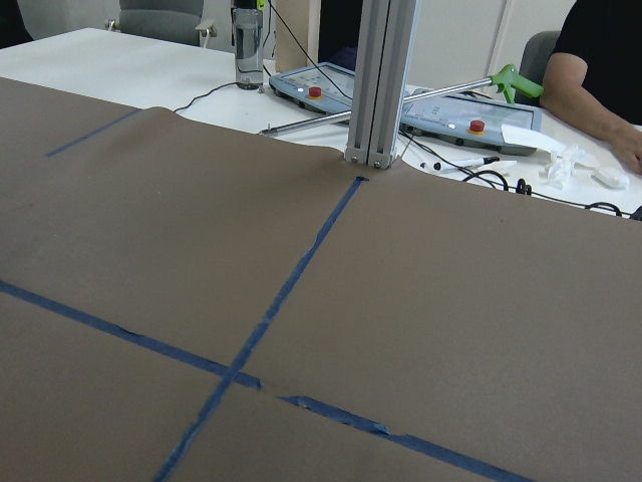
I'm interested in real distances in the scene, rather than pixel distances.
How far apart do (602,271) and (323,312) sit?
1.008ft

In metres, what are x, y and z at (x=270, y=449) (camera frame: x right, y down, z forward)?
(-0.035, 0.141, 0.312)

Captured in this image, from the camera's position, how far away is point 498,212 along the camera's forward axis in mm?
571

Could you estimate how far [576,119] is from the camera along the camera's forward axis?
1056 millimetres

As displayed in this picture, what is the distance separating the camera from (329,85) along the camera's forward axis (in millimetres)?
1107

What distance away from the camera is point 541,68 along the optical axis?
1.32m

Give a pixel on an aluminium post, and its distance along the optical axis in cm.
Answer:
(373, 81), 56.7 cm

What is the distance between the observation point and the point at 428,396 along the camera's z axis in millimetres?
354

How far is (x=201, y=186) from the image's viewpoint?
0.58 meters

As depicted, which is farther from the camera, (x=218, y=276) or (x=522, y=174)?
(x=522, y=174)

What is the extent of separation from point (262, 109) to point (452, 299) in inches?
29.49

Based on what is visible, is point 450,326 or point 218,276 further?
point 218,276

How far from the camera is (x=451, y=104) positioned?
1061mm

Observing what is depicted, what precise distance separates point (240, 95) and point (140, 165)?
1.835 feet

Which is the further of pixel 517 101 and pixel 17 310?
pixel 517 101

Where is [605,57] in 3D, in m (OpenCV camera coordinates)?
(0.708, -0.455, 1.156)

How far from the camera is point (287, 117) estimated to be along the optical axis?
3.353 feet

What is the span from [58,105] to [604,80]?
1232 mm
